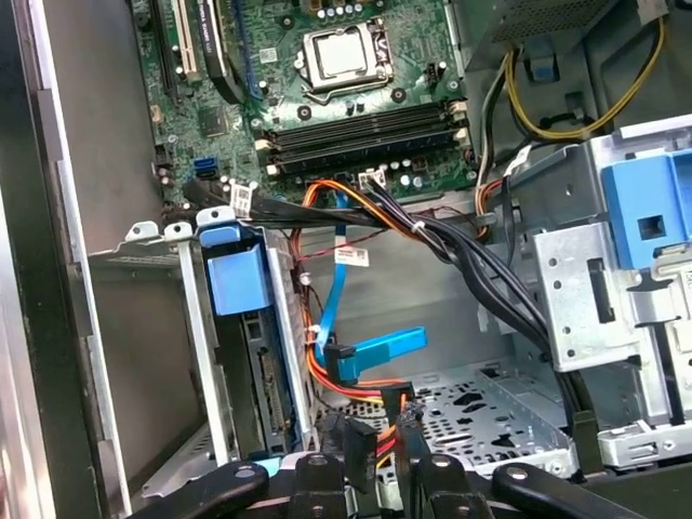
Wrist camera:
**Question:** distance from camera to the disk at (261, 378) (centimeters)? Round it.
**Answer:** Around 19 centimeters.

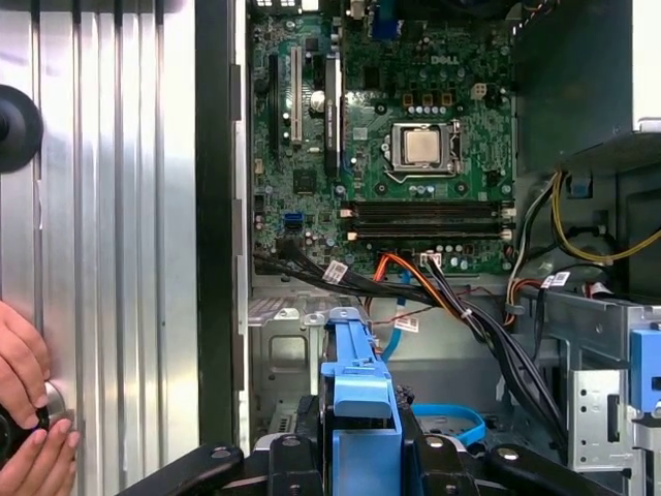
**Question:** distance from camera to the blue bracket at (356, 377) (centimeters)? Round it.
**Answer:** Around 13 centimeters.

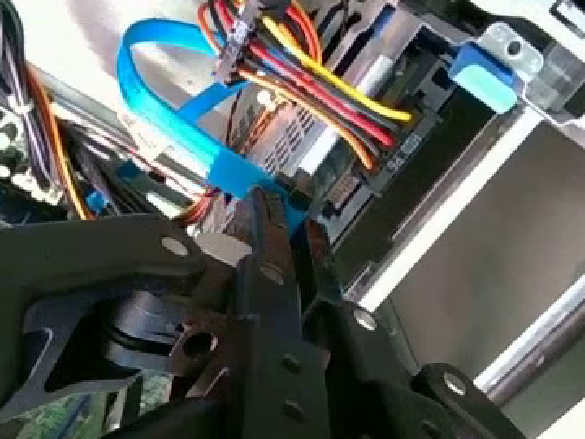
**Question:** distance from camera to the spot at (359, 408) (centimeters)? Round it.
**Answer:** Around 10 centimeters.

